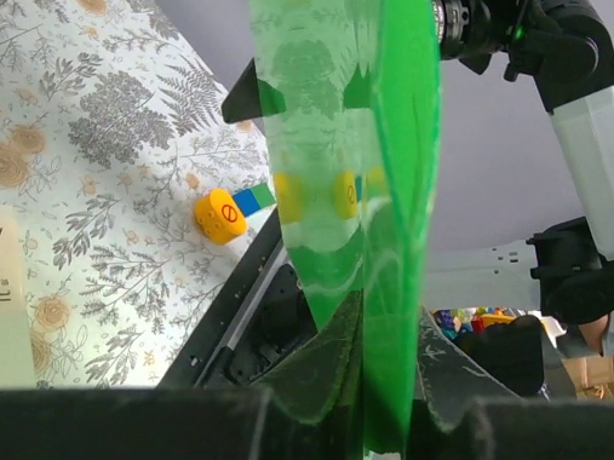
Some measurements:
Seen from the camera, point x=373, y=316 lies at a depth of 0.091 m.
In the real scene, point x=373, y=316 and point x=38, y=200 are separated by 0.500 m, point to point.
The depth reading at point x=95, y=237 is 0.545 m.
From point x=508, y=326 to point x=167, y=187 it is 0.634 m.
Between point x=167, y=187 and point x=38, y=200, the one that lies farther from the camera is point x=167, y=187.
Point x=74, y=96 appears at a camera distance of 0.602 m.
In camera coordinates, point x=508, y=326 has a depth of 0.911 m.
